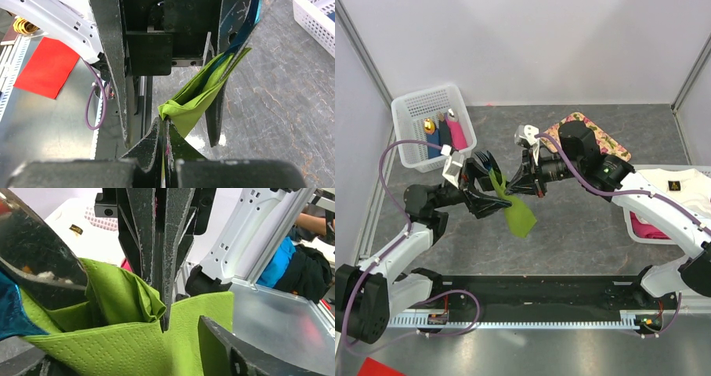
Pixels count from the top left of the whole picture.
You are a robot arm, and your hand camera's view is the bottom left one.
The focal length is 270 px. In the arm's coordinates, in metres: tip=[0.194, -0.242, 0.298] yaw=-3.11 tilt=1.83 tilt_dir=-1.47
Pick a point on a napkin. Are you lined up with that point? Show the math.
Napkin: at (130, 358)
Where the gripper would land if lowered vertically: (143, 323)
Error right in the picture ~ -0.008 m
Error up in the picture ~ -0.037 m
Picture right, in the arm's axes = (cos(yaw), sin(yaw)) = (cos(-3.11), sin(-3.11)) = (-1.000, -0.032)
Picture up, in the arm's axes = (-sin(yaw), cos(yaw)) = (0.032, -1.000)
Move = error right * picture right + error up * picture up = -0.008 * (-1.000, -0.032) + (-0.037) * (0.032, -1.000) = (0.007, 0.037) m
Goal = tip + move = (0.194, -0.242) + (0.007, 0.037) = (0.201, -0.205) m
Distance to move = sqrt(0.007**2 + 0.037**2) = 0.038 m
Lined up (within 0.02 m)? 0.038 >= 0.02, so no
